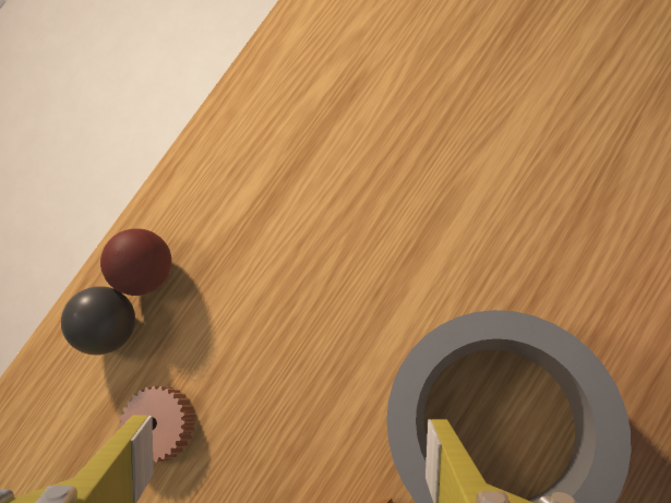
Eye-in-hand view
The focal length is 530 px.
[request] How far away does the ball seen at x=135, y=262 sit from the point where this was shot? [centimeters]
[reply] 31.5 centimeters
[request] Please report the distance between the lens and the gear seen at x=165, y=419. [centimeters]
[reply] 30.9 centimeters
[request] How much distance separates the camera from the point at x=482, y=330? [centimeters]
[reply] 24.8 centimeters
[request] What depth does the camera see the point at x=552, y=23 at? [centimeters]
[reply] 33.7 centimeters
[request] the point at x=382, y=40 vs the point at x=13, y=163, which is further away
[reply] the point at x=13, y=163
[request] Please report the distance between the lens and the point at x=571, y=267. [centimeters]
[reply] 29.3 centimeters
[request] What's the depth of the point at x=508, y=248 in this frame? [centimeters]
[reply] 30.4 centimeters
